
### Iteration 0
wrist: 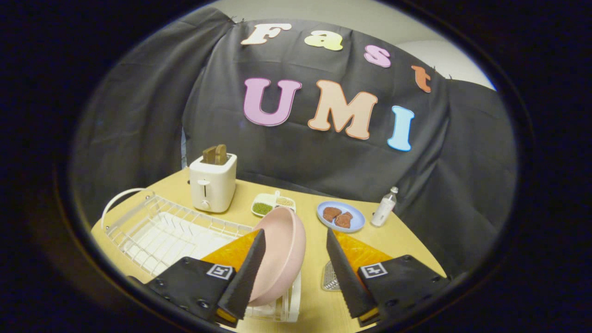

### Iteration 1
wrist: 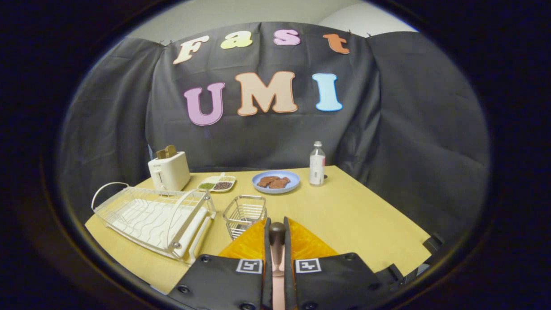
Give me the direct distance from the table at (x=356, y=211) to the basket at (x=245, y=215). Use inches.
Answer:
13.9
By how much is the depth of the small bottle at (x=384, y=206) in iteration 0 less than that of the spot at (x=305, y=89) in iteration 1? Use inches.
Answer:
12.4
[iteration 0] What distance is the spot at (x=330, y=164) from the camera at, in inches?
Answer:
33.0
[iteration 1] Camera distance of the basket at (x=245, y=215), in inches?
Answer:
16.1
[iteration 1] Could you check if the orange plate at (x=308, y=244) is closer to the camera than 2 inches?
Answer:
No.
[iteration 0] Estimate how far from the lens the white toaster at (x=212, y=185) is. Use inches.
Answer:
16.1
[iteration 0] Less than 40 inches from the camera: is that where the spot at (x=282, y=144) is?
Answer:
Yes.
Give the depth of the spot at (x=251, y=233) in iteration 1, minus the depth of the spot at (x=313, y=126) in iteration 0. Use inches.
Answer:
-26.1
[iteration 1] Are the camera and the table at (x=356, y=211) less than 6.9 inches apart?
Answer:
No.
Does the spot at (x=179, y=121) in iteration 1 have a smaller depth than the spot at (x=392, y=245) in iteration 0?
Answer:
No.
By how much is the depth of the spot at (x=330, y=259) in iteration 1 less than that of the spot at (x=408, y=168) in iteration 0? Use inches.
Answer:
28.0
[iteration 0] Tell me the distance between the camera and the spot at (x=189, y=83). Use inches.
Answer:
22.6
